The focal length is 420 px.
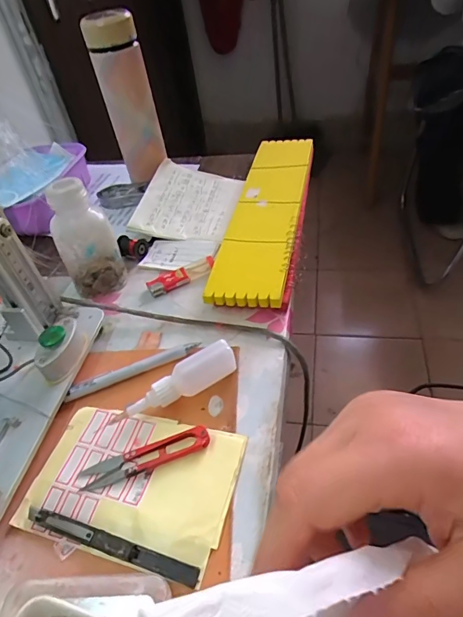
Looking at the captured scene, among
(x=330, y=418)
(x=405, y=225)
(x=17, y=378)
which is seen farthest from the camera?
(x=405, y=225)

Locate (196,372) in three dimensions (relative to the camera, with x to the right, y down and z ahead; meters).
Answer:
(-0.029, 0.055, 0.356)

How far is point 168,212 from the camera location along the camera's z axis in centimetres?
56.6

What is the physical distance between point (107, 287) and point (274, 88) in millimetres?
1506

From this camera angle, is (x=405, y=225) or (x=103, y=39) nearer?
(x=103, y=39)

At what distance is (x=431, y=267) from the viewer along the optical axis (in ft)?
4.432

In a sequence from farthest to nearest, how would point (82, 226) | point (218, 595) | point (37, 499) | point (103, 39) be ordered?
point (103, 39)
point (82, 226)
point (37, 499)
point (218, 595)

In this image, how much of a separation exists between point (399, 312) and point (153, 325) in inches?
42.69

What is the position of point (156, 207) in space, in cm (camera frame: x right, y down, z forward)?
(-10.2, -13.8, 57.2)

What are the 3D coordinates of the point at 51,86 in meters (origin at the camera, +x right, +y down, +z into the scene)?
(-0.401, -0.495, 0.934)

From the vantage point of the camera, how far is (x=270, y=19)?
4.658 feet

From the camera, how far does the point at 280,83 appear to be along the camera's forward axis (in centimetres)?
166.4

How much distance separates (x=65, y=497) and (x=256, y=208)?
37.0 centimetres

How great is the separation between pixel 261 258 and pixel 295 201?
0.108 meters

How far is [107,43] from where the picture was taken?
0.500m

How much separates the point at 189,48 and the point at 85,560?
1755 mm

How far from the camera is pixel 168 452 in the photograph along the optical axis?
0.330 m

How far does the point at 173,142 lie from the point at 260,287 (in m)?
1.572

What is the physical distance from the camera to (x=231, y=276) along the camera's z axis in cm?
43.6

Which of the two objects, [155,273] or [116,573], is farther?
[155,273]

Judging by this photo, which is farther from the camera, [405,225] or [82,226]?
[405,225]

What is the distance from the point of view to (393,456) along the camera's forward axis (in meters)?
0.143

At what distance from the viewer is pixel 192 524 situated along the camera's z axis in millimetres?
293
